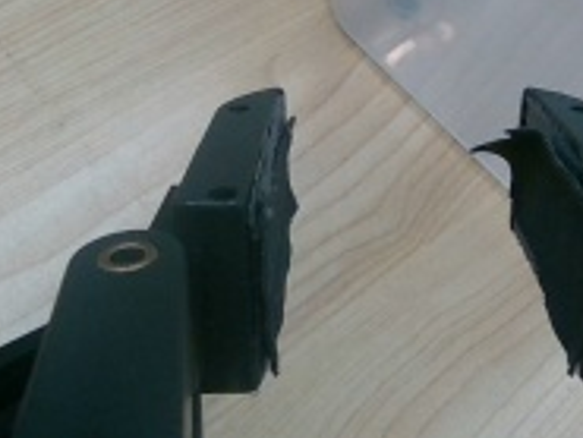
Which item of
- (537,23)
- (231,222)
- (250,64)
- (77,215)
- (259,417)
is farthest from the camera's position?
(250,64)

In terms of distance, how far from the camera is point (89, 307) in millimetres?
69

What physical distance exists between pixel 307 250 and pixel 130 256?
13.4 centimetres

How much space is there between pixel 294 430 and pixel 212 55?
12.7 centimetres

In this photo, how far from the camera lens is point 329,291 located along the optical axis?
0.20m

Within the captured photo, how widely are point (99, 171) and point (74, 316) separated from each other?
156 mm

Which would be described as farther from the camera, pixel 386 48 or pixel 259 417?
pixel 386 48

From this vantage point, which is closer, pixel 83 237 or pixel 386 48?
pixel 83 237

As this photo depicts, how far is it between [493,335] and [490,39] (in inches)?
3.41

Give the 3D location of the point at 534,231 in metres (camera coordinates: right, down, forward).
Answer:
(0.036, 0.002, 0.100)

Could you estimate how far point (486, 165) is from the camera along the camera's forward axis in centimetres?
22.5

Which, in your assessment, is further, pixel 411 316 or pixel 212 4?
pixel 212 4

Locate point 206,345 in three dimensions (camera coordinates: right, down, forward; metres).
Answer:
(-0.010, 0.015, 0.085)

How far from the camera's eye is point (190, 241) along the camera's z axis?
81mm

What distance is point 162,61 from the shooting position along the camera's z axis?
0.24 m

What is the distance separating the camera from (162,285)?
7.2 cm

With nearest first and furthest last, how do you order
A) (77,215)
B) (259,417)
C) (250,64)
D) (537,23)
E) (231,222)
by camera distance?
(231,222) → (537,23) → (259,417) → (77,215) → (250,64)

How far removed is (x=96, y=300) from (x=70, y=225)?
14.7 cm

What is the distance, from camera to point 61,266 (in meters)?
0.20

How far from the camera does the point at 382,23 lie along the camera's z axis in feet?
0.73

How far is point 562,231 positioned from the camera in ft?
0.29

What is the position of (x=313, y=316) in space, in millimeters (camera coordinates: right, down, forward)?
(7, 28, 202)

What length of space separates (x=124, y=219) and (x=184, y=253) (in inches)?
5.45
